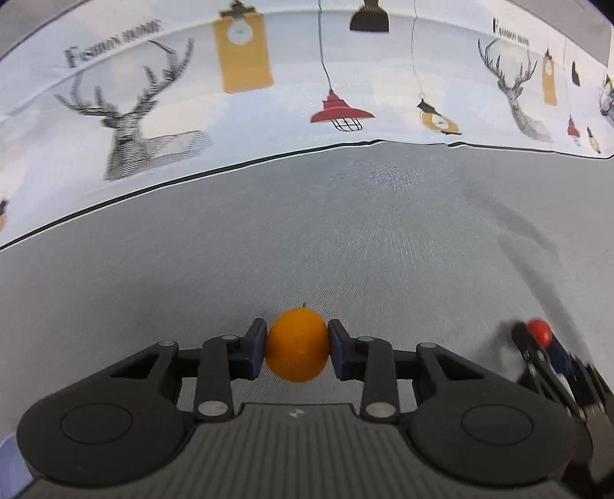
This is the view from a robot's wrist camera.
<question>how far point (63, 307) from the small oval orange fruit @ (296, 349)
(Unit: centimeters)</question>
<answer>20.9</answer>
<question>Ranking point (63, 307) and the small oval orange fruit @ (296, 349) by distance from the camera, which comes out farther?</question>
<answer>point (63, 307)</answer>
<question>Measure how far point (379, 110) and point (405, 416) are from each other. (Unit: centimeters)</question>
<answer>33.7</answer>
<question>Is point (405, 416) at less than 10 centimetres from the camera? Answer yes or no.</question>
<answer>yes</answer>
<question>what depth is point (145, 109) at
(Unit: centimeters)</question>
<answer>27.3</answer>
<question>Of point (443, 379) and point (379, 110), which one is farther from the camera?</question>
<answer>point (379, 110)</answer>
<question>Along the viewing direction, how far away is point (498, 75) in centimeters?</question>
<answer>32.4</answer>
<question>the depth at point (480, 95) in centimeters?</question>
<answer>33.6</answer>
